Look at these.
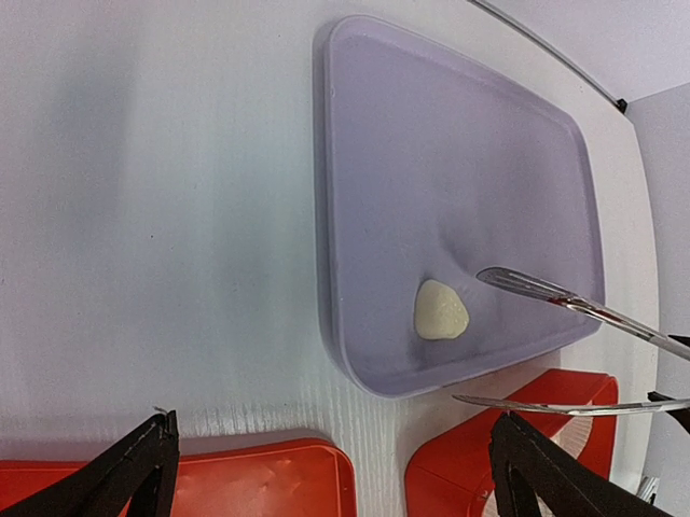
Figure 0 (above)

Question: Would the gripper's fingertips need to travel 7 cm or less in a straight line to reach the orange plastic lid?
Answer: no

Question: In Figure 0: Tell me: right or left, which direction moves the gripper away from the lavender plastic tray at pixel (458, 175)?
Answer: left

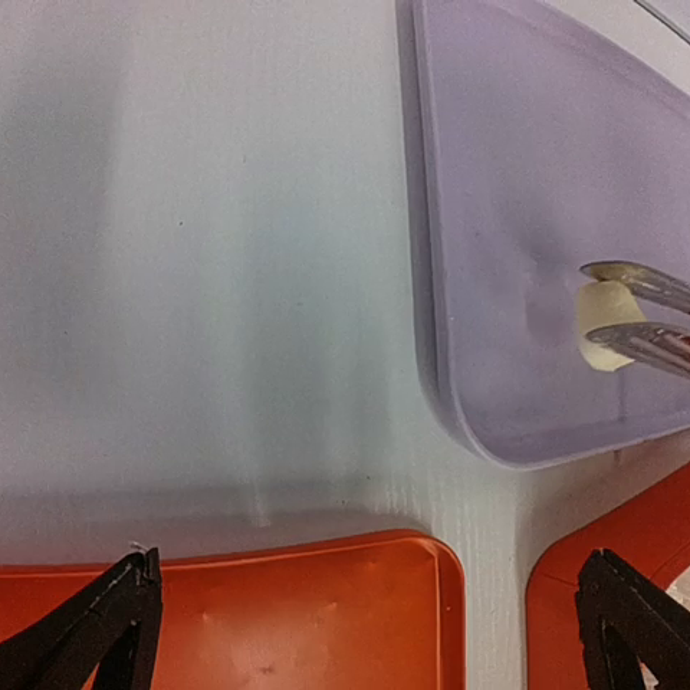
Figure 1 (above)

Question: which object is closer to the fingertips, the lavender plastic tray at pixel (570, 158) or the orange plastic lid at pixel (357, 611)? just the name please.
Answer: the orange plastic lid

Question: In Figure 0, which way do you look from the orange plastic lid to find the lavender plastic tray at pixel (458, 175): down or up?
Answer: up

